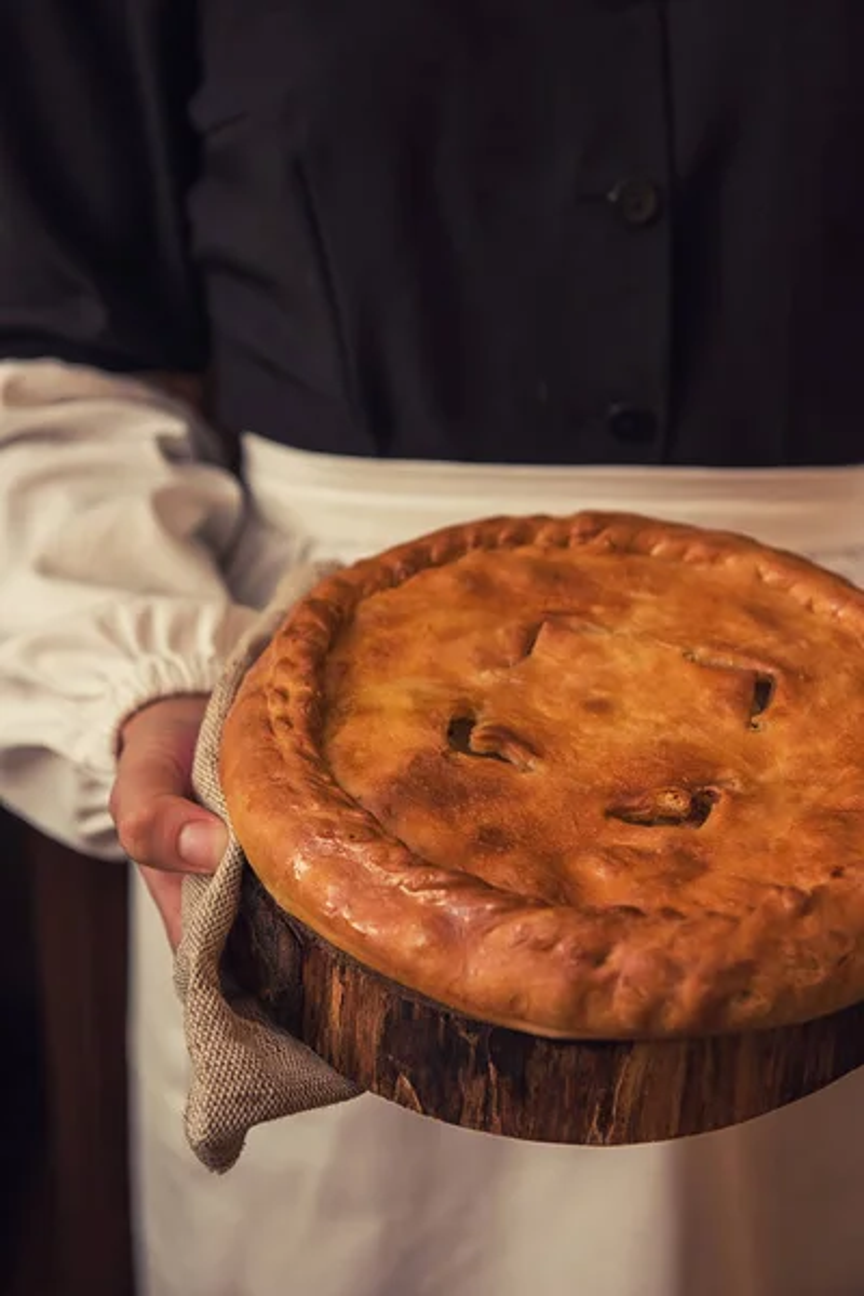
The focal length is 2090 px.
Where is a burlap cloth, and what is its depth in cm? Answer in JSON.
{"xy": [206, 981], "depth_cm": 84.6}
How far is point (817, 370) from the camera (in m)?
1.111
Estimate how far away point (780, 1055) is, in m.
0.785
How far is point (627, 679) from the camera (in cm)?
89.4
